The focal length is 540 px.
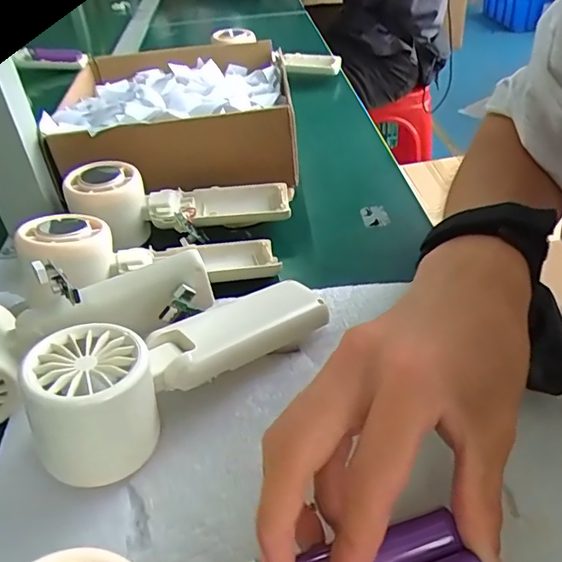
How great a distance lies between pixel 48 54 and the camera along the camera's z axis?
0.787 meters

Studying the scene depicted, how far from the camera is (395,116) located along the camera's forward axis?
1449 mm

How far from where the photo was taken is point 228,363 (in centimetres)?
27.2

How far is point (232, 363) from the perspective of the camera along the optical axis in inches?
10.80

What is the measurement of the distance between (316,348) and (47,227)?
0.628 feet

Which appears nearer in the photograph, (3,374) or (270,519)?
(270,519)

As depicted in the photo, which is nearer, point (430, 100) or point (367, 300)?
point (367, 300)

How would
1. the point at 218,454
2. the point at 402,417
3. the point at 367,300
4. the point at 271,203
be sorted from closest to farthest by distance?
the point at 402,417
the point at 218,454
the point at 367,300
the point at 271,203

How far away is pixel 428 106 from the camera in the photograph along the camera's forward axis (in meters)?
1.460

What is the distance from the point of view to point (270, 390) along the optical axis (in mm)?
287

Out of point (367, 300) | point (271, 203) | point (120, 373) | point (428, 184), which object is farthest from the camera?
point (428, 184)

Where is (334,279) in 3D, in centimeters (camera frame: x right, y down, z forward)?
(4.0, -0.1, 39.9)

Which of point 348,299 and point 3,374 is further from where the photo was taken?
point 348,299

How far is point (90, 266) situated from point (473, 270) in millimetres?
223

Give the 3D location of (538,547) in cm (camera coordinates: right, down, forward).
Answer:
(10.4, 10.8, 21.7)

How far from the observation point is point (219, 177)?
42.3cm

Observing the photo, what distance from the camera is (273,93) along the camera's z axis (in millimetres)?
496

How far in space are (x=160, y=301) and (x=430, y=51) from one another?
1.300m

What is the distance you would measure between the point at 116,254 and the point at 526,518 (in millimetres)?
274

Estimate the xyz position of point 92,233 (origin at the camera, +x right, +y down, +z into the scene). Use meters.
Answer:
(-0.117, -0.029, 0.332)

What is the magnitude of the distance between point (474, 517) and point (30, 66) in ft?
2.826

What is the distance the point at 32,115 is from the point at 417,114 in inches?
48.83

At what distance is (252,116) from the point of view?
423 millimetres
